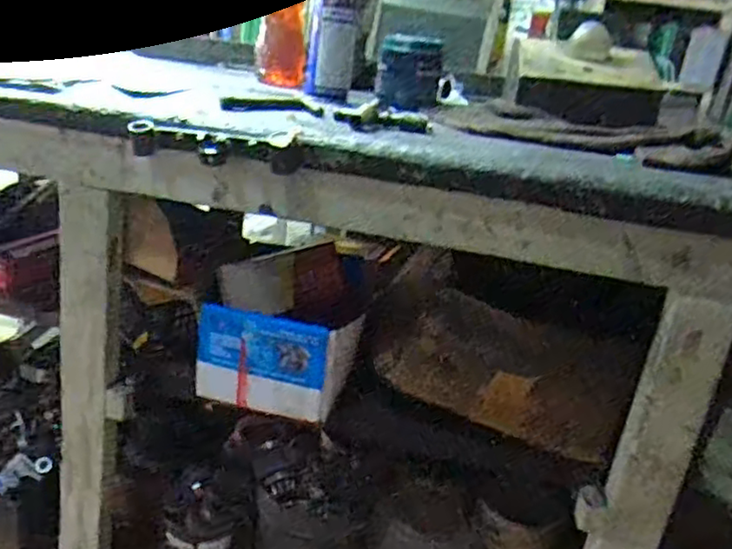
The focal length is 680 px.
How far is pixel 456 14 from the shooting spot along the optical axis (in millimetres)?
1290

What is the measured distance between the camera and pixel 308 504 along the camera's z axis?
0.961 meters

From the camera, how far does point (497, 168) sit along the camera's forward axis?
0.730 m

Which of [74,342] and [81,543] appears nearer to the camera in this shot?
[74,342]

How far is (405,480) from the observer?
1.055m

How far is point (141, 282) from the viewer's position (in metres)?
0.910

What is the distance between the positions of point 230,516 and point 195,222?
1.466 ft

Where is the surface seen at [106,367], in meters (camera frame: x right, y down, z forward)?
(-0.352, 0.127, 0.900)

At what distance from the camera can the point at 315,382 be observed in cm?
89.9

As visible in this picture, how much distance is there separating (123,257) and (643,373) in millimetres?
660

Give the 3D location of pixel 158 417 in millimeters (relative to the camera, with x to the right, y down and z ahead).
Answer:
(-314, 216, 1010)

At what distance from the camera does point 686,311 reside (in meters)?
0.763

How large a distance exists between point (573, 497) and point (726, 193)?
43.8cm

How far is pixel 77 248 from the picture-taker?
84.2 centimetres

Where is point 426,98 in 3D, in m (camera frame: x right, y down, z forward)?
(0.088, -0.258, 1.006)

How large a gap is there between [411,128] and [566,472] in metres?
0.499

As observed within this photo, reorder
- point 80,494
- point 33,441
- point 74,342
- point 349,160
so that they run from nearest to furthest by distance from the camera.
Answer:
point 349,160 → point 74,342 → point 80,494 → point 33,441

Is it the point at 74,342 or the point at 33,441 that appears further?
the point at 33,441

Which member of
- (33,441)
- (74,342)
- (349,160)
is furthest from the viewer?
(33,441)

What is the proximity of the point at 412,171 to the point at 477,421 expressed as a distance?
37.7cm

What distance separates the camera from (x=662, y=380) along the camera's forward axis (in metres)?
0.800

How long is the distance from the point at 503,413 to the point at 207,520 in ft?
1.502

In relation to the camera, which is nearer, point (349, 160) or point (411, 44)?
point (349, 160)
